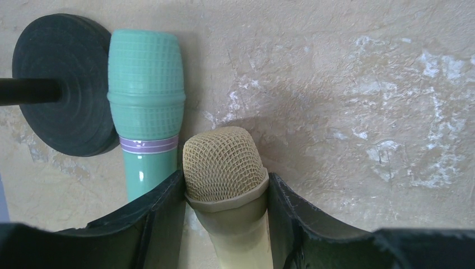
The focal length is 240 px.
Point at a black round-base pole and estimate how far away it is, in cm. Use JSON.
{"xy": [22, 91], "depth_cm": 15.2}
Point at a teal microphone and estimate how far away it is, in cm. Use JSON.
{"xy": [145, 95], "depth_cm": 13.5}
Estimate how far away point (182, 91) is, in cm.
15.1
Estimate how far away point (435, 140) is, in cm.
13.1
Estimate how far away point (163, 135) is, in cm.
14.7
